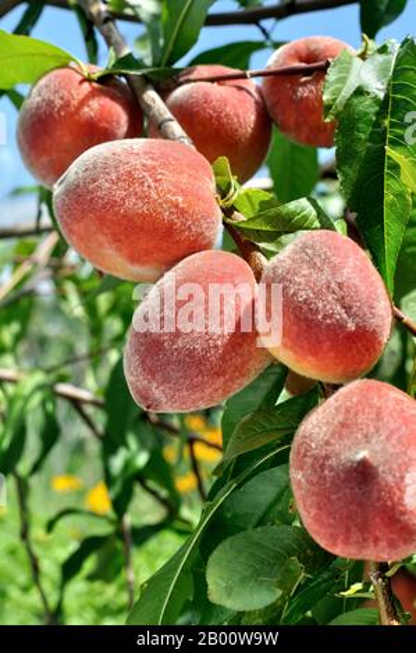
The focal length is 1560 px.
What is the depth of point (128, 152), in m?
0.69
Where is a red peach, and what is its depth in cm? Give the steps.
Pixel: (138, 206)
Edges: (54, 209), (217, 204)
Size in the image = √((217 − 54)² + (209 − 204)²) = 163 px
Actual size ≈ 7.1 cm
Depth = focal length × actual size / size in the image = 1560 × 7.1 / 163 = 68.0 cm
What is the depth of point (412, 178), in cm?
69.7
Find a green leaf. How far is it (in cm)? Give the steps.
Pixel: (178, 567)
Edges: (142, 624), (274, 450)
Size in the image = √((274 − 142)² + (624 − 450)²) = 218 px
Actual size ≈ 10.3 cm
Depth = focal length × actual size / size in the image = 1560 × 10.3 / 218 = 73.7 cm
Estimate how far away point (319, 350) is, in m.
0.62
